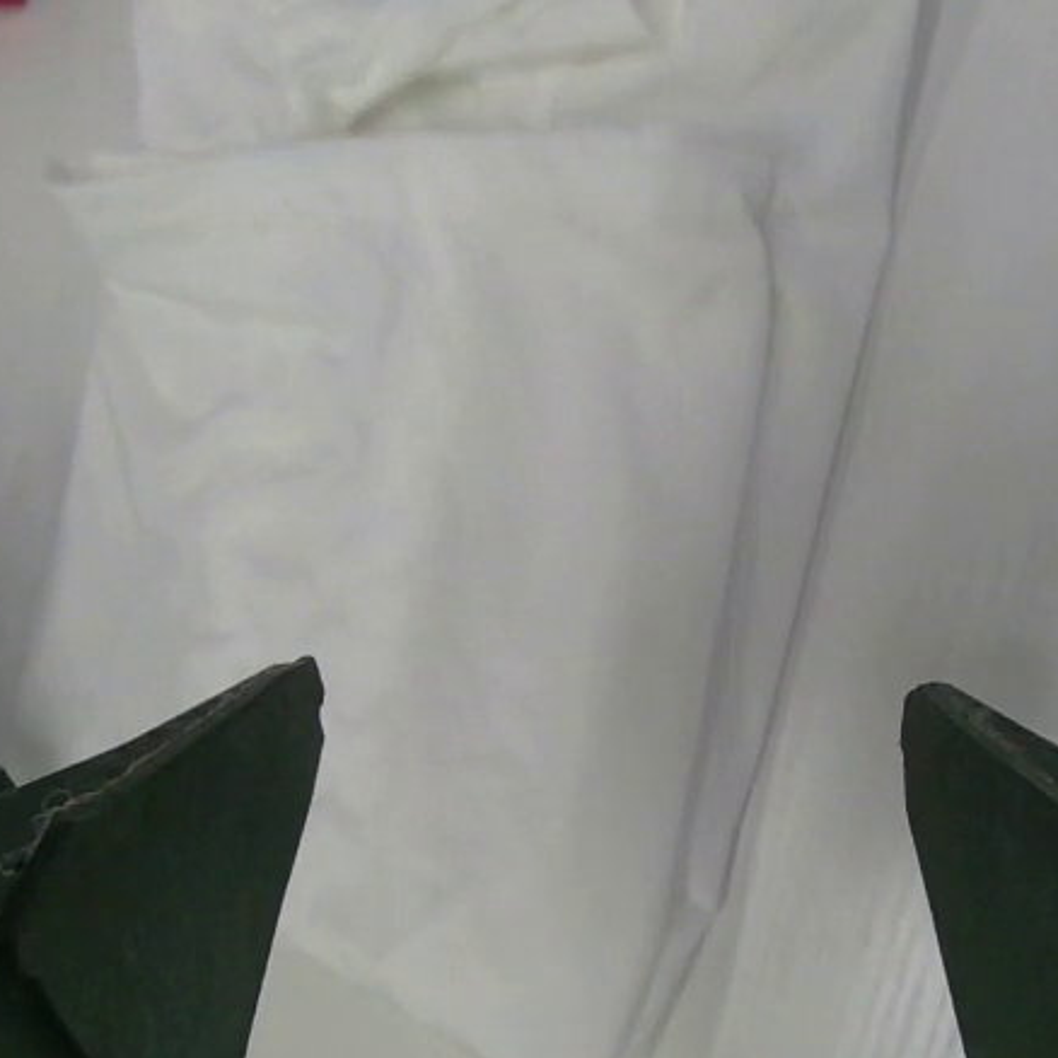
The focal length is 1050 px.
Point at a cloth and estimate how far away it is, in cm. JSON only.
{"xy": [426, 392], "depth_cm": 28.1}
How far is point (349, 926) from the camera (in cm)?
28.3
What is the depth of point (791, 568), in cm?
23.9
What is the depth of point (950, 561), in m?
0.226
